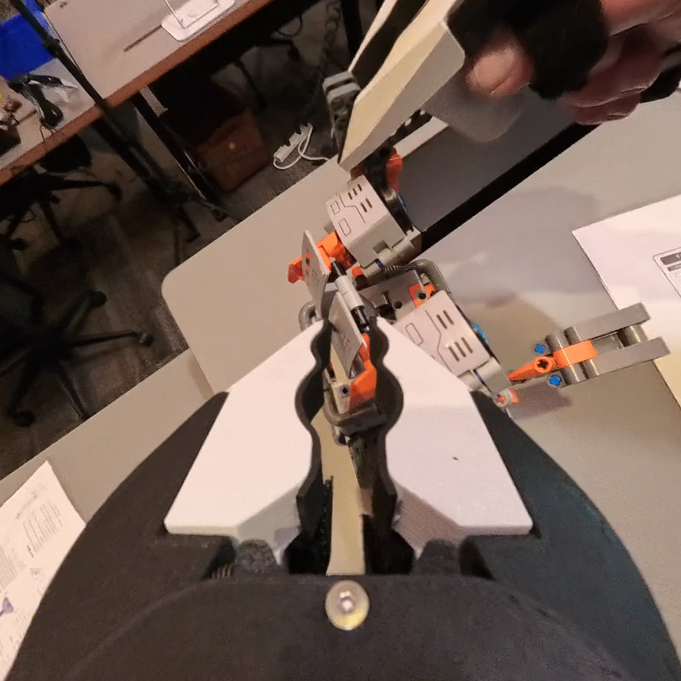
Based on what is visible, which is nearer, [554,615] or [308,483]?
[554,615]

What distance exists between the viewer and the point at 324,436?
1.042ft

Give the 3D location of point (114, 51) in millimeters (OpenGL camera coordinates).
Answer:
(-746, 956, -1252)

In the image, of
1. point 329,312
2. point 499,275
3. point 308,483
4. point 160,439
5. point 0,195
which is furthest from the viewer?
point 0,195

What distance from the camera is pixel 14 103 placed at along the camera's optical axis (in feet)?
4.12

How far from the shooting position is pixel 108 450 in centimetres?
52.0

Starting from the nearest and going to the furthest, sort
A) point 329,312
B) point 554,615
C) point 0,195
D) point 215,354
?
1. point 554,615
2. point 329,312
3. point 215,354
4. point 0,195

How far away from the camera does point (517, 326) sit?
0.32 m

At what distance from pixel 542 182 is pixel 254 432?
1.329ft

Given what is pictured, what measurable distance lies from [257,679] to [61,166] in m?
1.64

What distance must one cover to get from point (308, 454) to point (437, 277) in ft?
0.59

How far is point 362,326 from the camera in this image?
0.14 m

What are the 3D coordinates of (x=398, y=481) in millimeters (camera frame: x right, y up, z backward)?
(12, -28, -69)

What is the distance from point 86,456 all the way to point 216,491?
0.59 m

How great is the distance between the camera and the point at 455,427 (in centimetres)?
8.1

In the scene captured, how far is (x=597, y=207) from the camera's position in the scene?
34.0 cm

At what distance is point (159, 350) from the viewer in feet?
5.25

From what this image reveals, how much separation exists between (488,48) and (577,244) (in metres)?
0.27

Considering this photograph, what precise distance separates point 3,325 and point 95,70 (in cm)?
87.6

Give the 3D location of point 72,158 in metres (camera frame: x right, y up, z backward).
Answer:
(-0.903, 0.611, -1.258)

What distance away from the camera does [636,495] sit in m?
0.25

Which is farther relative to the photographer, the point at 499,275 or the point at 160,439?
the point at 160,439
